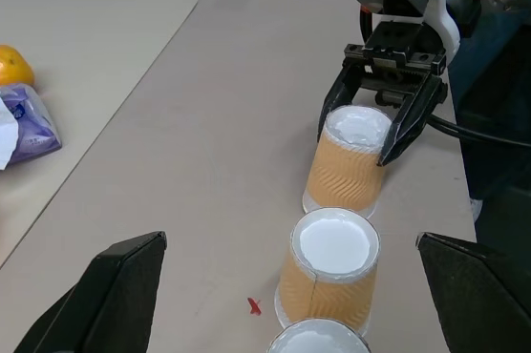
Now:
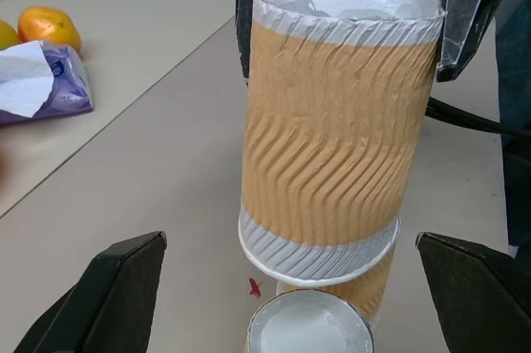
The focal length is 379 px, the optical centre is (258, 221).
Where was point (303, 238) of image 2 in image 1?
moved
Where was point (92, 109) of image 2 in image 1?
[60, 146]
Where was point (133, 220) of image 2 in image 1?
hidden
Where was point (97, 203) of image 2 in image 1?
[88, 245]
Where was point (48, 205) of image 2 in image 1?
[39, 255]
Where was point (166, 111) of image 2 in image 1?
[135, 137]
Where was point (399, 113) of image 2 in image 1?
moved
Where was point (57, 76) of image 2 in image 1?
[19, 118]
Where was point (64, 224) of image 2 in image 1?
[60, 272]
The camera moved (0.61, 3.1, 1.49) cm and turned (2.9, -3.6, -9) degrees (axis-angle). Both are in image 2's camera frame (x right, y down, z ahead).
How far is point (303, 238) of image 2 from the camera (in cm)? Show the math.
Match in image 1: it moved, so can't triangulate
Depth ~ 12.1 cm
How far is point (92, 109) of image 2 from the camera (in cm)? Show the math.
Match in image 1: (60, 146)
Lens distortion: small
Without the rotation = (60, 146) rotated by (-2.9, 3.6, 9) degrees = (103, 141)
Disparity in y = 141 - 109 = 32 px
Pixels from centre = 141 - 221 = -80 px
Depth = (focal length * move down - pixels from centre * move ahead) / disparity = (379 * 3.1 - (-80) * 1.49) / 32 = (1174.9 - (-119.2)) / 32 = 1294.1 / 32 = 40.4 cm
